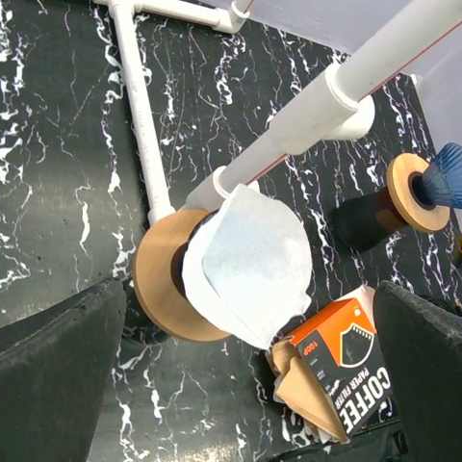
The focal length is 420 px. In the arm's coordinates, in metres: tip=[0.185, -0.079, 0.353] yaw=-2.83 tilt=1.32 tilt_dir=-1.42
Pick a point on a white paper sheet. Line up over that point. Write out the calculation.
White paper sheet: at (245, 264)
Where the gripper would land: (69, 364)
Error right in the picture ≈ 0.094 m
Error up in the picture ≈ 0.071 m
Picture right, in the arm's axes = (cos(yaw), sin(yaw)) = (cos(-2.83), sin(-2.83)) = (-0.952, -0.307)
Picture up, in the arm's axes = (-sin(yaw), cos(yaw)) = (0.307, -0.952)
Move = error right × picture right + error up × picture up = 0.094 × (-0.952, -0.307) + 0.071 × (0.307, -0.952) = (-0.068, -0.096) m
Target = tip + move = (0.185, -0.079) + (-0.068, -0.096) = (0.117, -0.175) m
Distance to move = √((-0.068)² + (-0.096)²) = 0.118 m
Lined up before the move (within 0.02 m)? 0.118 ≥ 0.02, so no
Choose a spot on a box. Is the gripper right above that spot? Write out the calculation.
Box: at (334, 384)
Where the gripper would land: (69, 364)
Error right in the picture ≈ 0.295 m
Error up in the picture ≈ -0.012 m
Picture right, in the arm's axes = (cos(yaw), sin(yaw)) = (cos(-2.83), sin(-2.83)) = (-0.952, -0.307)
Picture up, in the arm's axes = (-sin(yaw), cos(yaw)) = (0.307, -0.952)
Move = error right × picture right + error up × picture up = 0.295 × (-0.952, -0.307) + (-0.012) × (0.307, -0.952) = (-0.285, -0.079) m
Target = tip + move = (0.185, -0.079) + (-0.285, -0.079) = (-0.100, -0.158) m
Distance to move = √((-0.285)² + (-0.079)²) = 0.296 m
Lined up (within 0.02 m)? 0.296 ≥ 0.02, so no
